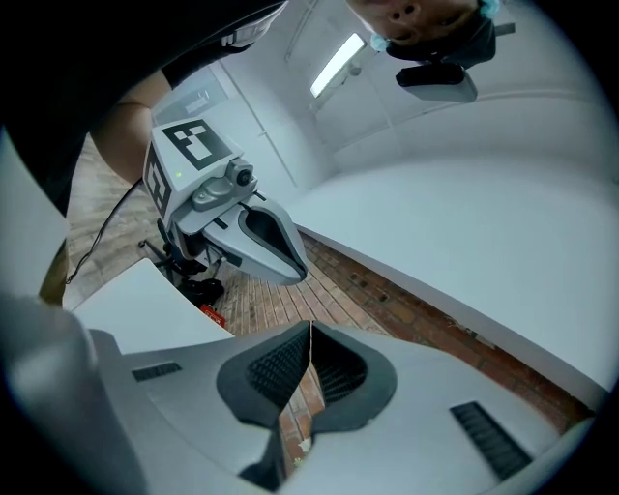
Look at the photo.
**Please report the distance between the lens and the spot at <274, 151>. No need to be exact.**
232 cm

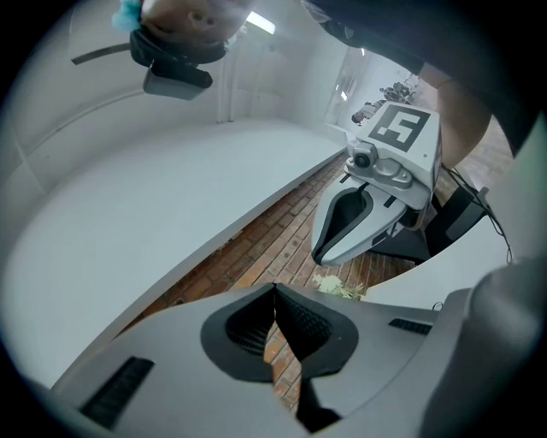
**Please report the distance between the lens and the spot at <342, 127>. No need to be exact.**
351 cm

